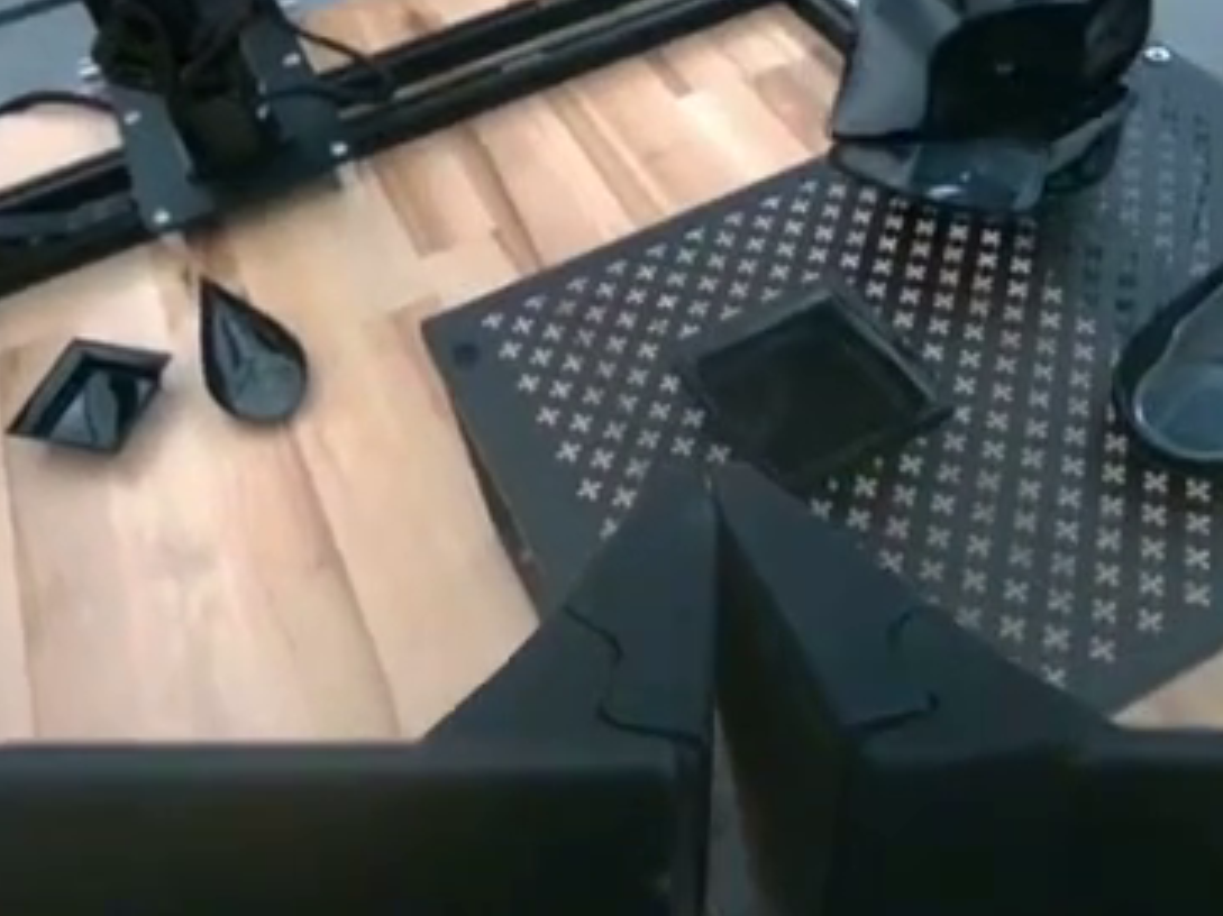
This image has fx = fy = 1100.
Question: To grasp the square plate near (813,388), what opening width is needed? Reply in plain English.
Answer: Approximately 6.4 cm.

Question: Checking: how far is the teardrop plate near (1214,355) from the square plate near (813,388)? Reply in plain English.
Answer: Roughly 11.7 cm in a straight line.

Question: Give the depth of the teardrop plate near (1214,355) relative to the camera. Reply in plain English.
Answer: About 32.1 cm from the camera.

